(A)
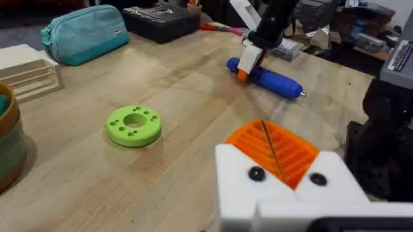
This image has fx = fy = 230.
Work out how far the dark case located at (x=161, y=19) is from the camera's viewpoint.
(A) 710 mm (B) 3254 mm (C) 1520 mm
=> (A) 710 mm
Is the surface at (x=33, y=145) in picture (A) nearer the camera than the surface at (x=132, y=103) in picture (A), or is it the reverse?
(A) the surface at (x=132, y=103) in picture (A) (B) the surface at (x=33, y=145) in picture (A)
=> (B) the surface at (x=33, y=145) in picture (A)
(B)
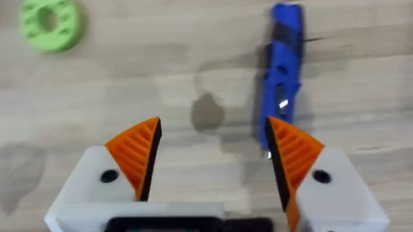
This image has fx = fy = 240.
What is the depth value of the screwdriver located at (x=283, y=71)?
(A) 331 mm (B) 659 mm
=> (A) 331 mm
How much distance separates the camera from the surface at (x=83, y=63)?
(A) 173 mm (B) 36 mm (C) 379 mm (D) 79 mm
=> (C) 379 mm
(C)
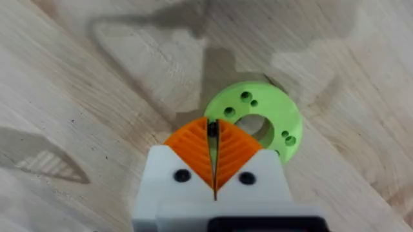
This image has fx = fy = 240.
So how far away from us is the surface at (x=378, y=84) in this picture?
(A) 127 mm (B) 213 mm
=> (B) 213 mm
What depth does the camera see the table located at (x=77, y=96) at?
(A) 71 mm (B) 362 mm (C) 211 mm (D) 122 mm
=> (C) 211 mm
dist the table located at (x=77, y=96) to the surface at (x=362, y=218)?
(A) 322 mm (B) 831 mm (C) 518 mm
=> (A) 322 mm
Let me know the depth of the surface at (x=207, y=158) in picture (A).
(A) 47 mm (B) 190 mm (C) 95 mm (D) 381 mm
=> (D) 381 mm
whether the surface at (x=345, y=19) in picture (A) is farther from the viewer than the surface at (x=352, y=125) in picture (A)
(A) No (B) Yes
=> (B) Yes
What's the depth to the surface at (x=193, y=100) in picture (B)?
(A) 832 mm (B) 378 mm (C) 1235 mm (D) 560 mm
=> (B) 378 mm
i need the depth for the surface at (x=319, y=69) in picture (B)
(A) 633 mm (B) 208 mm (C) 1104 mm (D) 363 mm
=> (D) 363 mm
